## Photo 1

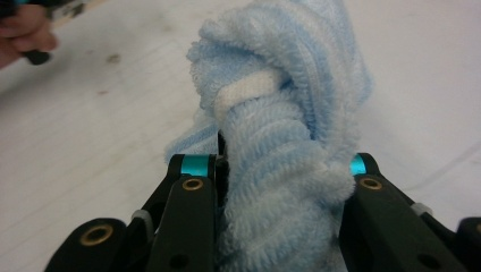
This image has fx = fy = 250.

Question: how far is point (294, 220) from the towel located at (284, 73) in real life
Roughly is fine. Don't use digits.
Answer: Five centimetres

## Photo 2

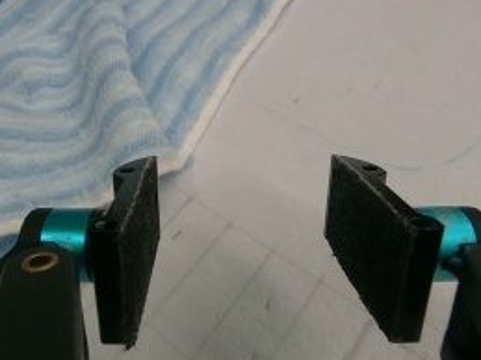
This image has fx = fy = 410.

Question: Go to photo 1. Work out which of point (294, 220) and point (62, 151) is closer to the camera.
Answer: Point (294, 220)

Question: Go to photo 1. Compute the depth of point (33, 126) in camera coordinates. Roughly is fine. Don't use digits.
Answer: Twenty-six centimetres

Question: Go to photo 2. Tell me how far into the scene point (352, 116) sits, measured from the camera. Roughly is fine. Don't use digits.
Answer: Nineteen centimetres

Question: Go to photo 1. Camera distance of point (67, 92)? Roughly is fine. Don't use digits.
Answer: Twenty-eight centimetres

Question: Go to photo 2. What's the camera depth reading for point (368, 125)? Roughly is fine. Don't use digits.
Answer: Nineteen centimetres

